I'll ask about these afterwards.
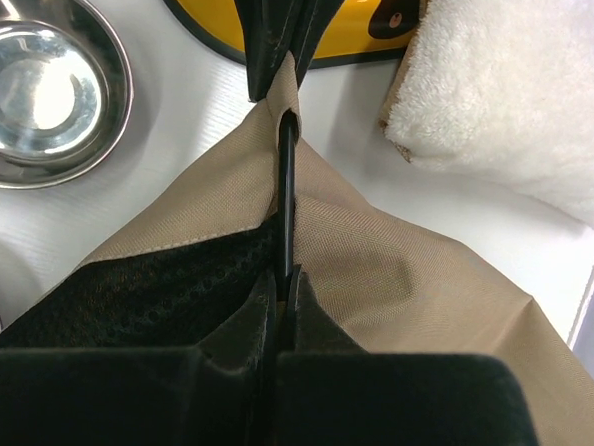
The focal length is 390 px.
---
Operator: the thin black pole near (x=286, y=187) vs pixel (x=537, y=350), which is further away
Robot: pixel (x=537, y=350)
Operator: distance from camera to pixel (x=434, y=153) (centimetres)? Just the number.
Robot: 28.8
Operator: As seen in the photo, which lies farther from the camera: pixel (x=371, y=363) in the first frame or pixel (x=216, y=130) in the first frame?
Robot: pixel (x=216, y=130) in the first frame
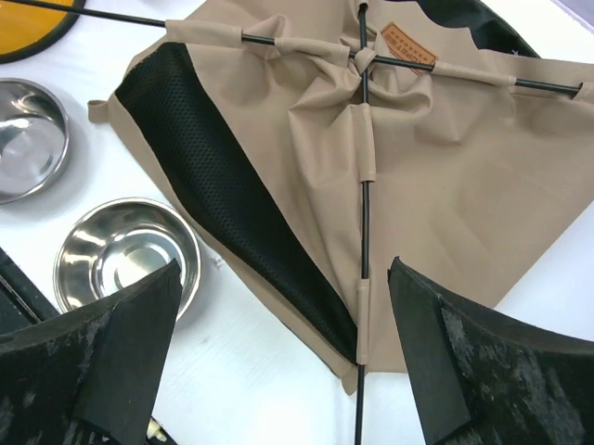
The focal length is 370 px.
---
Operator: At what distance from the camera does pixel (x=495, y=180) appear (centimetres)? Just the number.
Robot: 37.6
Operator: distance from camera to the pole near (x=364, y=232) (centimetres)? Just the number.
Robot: 33.1
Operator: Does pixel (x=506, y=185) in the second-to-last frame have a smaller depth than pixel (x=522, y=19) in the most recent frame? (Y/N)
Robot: Y
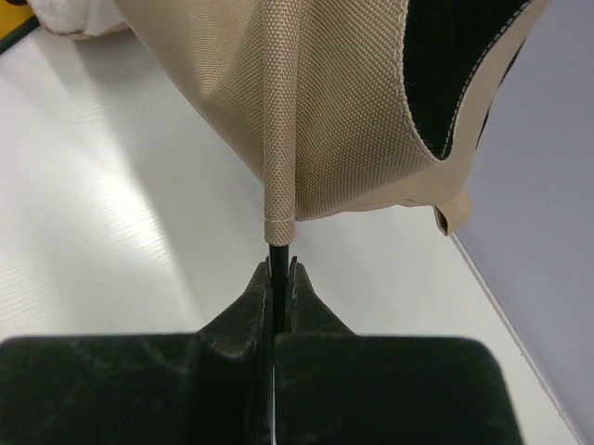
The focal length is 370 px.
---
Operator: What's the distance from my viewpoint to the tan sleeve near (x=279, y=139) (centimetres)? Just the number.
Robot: 9.1
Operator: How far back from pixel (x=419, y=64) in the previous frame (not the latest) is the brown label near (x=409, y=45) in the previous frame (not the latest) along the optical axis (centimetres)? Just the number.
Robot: 5.2
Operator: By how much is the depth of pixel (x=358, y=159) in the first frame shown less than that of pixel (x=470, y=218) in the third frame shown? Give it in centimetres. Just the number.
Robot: 12.1
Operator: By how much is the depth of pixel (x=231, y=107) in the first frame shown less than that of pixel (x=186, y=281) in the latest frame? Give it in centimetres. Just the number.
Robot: 5.8
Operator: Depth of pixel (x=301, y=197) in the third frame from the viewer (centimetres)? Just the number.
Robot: 10.7
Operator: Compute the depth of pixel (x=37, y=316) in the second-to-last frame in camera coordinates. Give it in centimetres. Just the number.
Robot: 37.0
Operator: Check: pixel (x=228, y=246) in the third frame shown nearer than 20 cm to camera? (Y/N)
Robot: N
